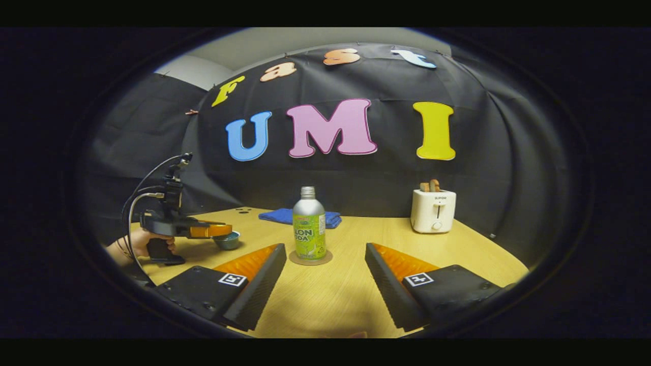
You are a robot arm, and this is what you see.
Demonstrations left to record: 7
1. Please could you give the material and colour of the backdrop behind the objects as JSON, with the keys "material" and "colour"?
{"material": "fabric", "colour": "black"}
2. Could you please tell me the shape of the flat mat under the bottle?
Round, like a disc
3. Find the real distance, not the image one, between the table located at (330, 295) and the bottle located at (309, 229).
The distance is about 14.5 centimetres.
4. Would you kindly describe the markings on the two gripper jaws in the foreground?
Each jaw has a square black-and-white marker on it.
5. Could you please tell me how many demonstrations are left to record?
7 demonstrations
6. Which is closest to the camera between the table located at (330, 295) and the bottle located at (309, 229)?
The table is closer to the camera.
